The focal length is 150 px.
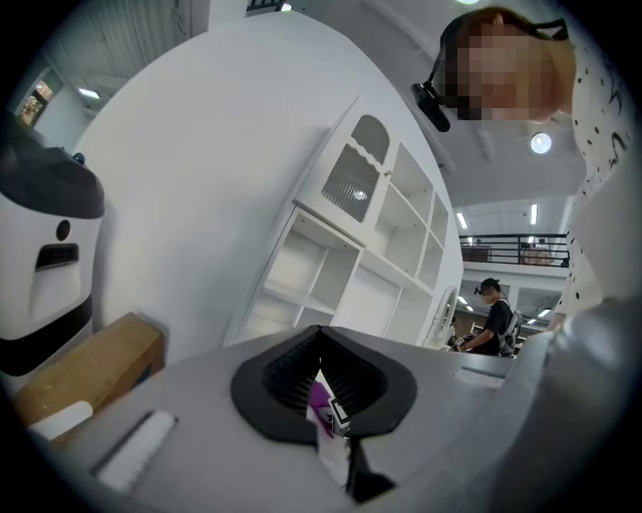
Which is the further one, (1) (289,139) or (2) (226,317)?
(1) (289,139)

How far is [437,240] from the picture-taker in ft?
2.613

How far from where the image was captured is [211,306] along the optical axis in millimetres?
514

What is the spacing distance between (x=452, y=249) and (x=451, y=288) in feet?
1.567

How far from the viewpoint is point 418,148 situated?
3.804 ft

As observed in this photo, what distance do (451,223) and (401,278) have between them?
154.8cm

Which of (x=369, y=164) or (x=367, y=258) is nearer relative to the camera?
(x=369, y=164)

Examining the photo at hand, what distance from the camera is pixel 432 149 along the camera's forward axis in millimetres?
3418

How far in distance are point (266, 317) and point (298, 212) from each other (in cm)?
46.4

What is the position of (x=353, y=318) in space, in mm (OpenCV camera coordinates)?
(193, 382, 826)

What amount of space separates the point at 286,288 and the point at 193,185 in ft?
1.820

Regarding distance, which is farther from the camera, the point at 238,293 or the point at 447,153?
the point at 447,153

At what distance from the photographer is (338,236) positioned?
0.478 metres

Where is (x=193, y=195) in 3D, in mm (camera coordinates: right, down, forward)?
(-500, -223, 472)

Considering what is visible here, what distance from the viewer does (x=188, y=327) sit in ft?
1.536

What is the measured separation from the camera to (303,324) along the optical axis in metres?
0.608

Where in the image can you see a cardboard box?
[81,371]

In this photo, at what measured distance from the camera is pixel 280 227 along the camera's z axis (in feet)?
1.292
